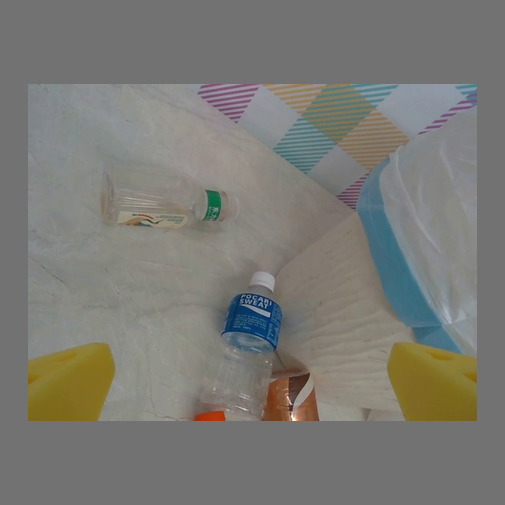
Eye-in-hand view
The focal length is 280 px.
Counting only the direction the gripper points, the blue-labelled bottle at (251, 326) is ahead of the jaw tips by 16 cm.
